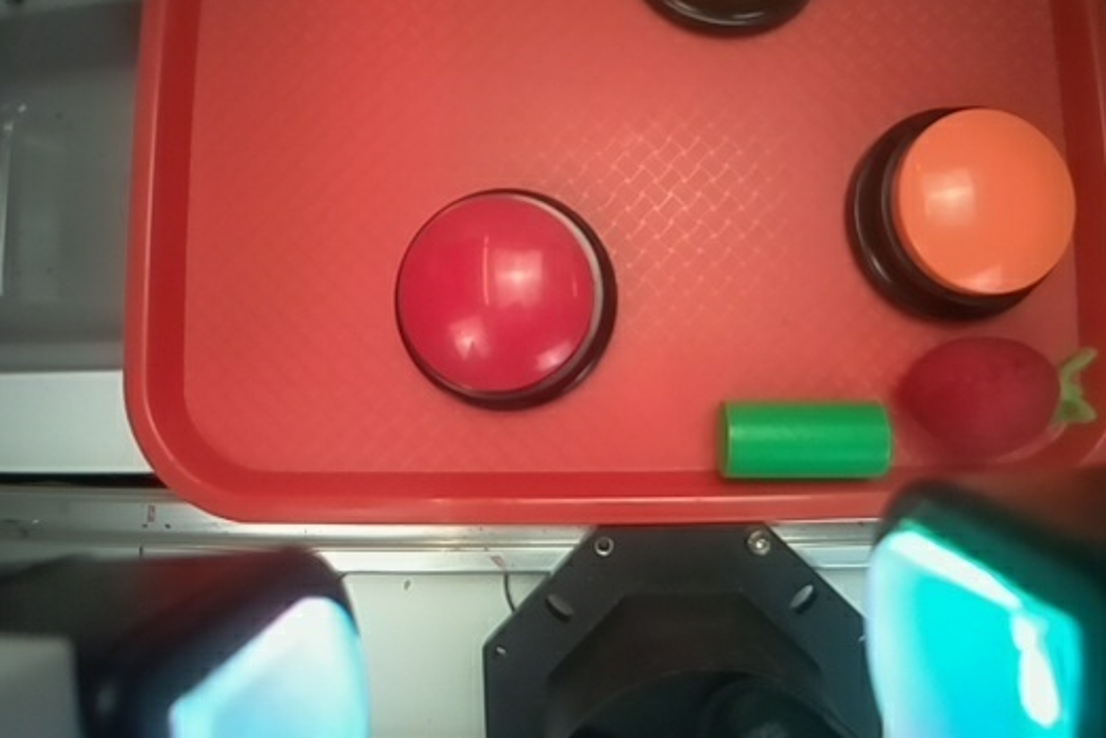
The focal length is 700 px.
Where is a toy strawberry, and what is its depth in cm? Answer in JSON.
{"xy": [984, 396], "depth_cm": 25.9}
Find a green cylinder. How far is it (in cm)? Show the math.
Location: (804, 438)
Edge pixels: (720, 441), (893, 441)
Size in the image = 893 - 720 = 173 px
Physical size ≈ 6.6 cm
Depth = focal length · physical size / size in the image = 700 · 6.6 / 173 = 26.7 cm
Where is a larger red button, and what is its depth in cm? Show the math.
Location: (493, 292)
Edge pixels: (396, 300), (612, 300)
Size in the image = 612 - 396 = 216 px
Physical size ≈ 7.9 cm
Depth = focal length · physical size / size in the image = 700 · 7.9 / 216 = 25.6 cm
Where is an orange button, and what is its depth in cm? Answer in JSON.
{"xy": [980, 204], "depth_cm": 25.3}
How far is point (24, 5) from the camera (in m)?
0.28
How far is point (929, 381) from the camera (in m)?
0.27
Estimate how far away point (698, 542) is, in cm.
26.2
